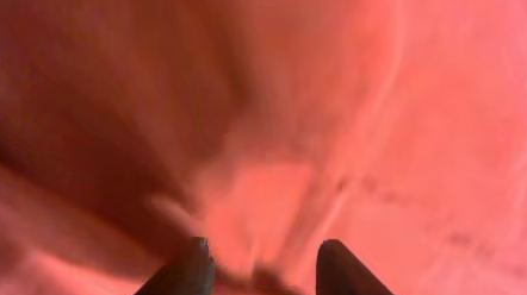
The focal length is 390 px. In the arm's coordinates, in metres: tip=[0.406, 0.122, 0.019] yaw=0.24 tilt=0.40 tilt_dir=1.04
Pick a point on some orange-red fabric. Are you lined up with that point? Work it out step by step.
Orange-red fabric: pixel (274, 76)
Where the gripper would land: (236, 213)
Error right in the picture ≈ 0.013 m
Error up in the picture ≈ 0.043 m
Picture right, in the arm's axes = (cos(yaw), sin(yaw)) = (cos(0.24), sin(0.24)) = (0.971, 0.238)
Picture up, in the arm's axes = (-sin(yaw), cos(yaw)) = (-0.238, 0.971)
Move = error right × picture right + error up × picture up = 0.013 × (0.971, 0.238) + 0.043 × (-0.238, 0.971) = (0.002, 0.045) m
New position = tip + move = (0.406, 0.122) + (0.002, 0.045) = (0.408, 0.167) m
Distance to move = √(0.002² + 0.045²) = 0.045 m
Lined up (within 0.02 m)? 0.045 ≥ 0.02, so no
